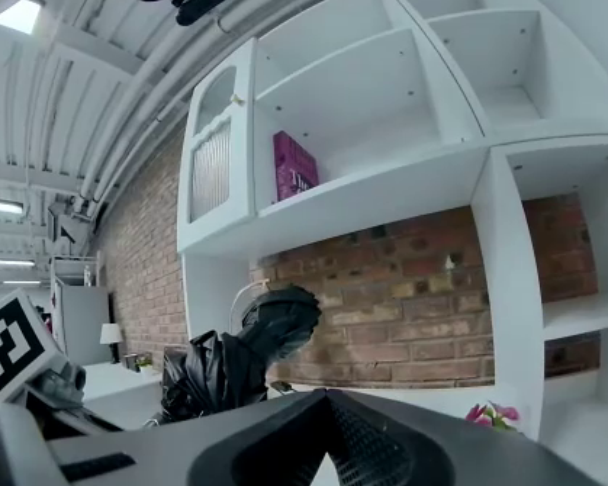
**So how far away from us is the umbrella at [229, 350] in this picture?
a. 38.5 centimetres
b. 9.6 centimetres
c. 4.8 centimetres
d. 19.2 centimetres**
d

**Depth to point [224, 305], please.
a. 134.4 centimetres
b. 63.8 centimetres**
b

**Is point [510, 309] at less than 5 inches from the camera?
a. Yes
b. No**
b

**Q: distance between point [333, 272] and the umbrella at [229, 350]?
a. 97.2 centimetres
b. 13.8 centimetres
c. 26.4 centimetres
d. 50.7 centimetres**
d

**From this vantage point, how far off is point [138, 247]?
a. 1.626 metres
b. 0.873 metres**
a

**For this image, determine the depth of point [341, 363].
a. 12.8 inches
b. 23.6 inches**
b

